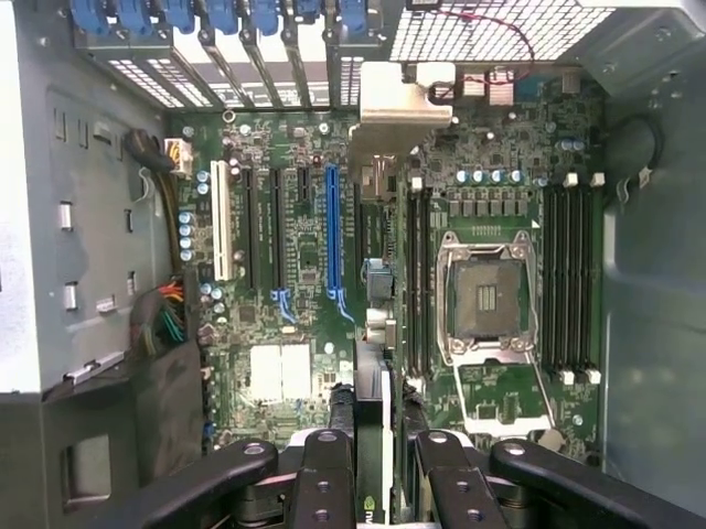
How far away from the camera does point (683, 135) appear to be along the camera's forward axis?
252mm

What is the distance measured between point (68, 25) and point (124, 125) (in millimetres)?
62

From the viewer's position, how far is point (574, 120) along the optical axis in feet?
1.068

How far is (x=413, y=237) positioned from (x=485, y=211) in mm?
57

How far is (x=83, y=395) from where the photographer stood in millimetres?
195

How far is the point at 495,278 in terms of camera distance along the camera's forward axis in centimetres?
33.0

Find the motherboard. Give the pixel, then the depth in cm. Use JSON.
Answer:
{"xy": [299, 276], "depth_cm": 32.8}

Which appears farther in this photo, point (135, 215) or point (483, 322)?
point (483, 322)

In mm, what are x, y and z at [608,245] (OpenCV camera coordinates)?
(196, -19, 329)

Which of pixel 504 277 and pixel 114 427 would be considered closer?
pixel 114 427

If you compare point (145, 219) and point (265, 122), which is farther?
point (265, 122)

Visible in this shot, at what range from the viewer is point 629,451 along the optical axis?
1.007ft

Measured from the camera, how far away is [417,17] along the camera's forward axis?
22.6 cm

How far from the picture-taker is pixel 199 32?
0.686ft

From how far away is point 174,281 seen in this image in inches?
11.84

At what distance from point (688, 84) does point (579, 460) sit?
10.81 inches

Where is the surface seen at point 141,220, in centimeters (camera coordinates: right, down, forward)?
(-13.7, -3.2, 28.2)

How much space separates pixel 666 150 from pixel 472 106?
0.127 meters
